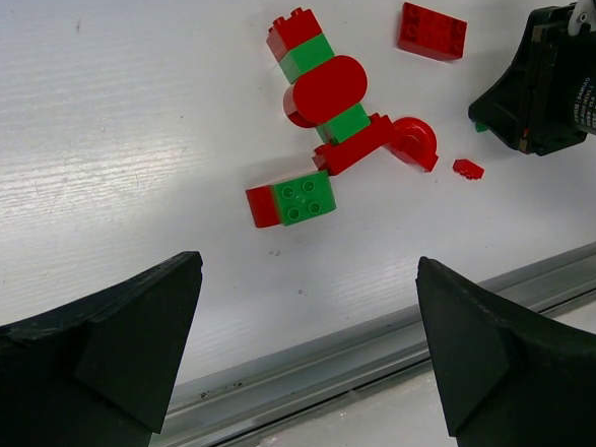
### Relative to the gripper, how far over to the left or right is the red brick? Roughly is fine. Tell me briefly.
Probably 4 inches right.

### How far must I push the gripper forward so the fingertips line up with the red crumb? Roughly is fine. Tell me briefly.
7 inches or so.

### how far left-right is the red crumb relative to the hand
Roughly is fine. Tell me briefly.
Around 5 inches right.

